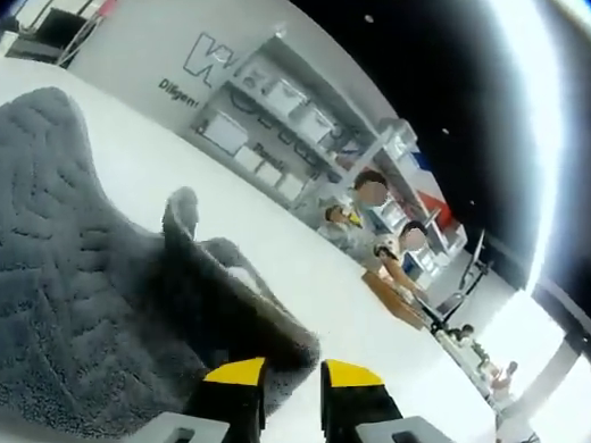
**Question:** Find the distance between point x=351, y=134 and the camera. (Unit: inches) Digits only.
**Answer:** 108.8

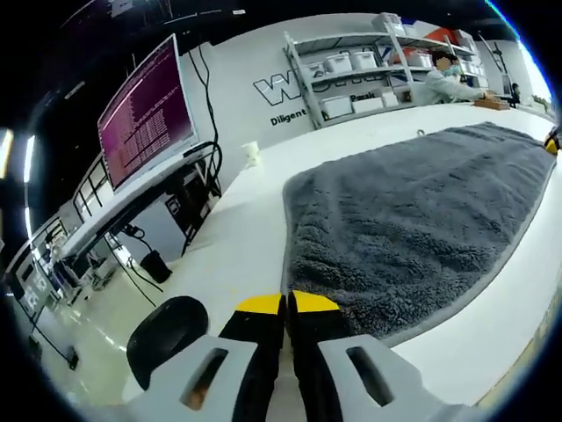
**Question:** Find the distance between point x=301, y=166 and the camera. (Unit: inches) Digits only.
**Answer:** 16.5

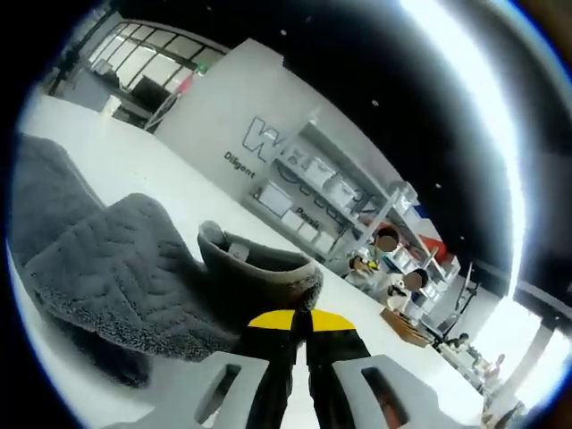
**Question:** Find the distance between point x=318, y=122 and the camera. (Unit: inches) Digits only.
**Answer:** 97.8

